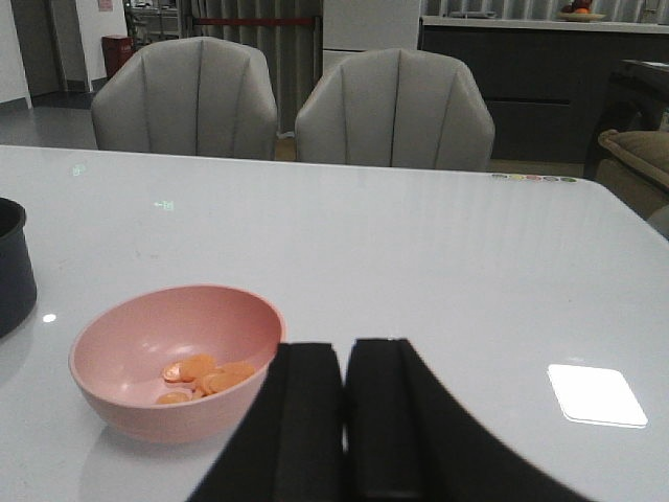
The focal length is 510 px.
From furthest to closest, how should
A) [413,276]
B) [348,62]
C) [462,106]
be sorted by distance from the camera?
[348,62], [462,106], [413,276]

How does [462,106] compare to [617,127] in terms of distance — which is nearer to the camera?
[462,106]

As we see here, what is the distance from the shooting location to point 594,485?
1.027ft

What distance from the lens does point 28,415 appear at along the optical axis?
351 millimetres

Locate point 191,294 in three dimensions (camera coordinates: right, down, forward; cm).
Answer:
(-10.8, 4.3, 39.7)

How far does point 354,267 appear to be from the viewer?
561mm

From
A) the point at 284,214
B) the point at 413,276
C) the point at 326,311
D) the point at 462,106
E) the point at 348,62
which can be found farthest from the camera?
the point at 348,62

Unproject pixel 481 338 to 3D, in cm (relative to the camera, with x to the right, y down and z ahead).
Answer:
(13.0, 8.6, 44.8)

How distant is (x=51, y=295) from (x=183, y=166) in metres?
0.425

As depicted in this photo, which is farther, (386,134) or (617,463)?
(386,134)

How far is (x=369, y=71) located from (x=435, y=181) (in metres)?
0.569

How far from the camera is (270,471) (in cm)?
7.2

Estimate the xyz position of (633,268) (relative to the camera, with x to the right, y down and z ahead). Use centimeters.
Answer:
(33.4, 3.2, 57.4)

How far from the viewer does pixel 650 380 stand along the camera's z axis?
1.322 feet

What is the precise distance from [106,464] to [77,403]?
0.066 metres

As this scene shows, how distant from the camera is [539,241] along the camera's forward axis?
0.635 meters

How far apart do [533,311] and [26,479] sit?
16.58 inches

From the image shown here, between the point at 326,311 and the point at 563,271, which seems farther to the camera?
the point at 563,271

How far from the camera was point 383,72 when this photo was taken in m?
1.302

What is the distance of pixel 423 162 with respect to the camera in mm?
1295

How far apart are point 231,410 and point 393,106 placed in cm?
112.1

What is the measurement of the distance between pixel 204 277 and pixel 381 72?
3.059 ft

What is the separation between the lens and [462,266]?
569 mm
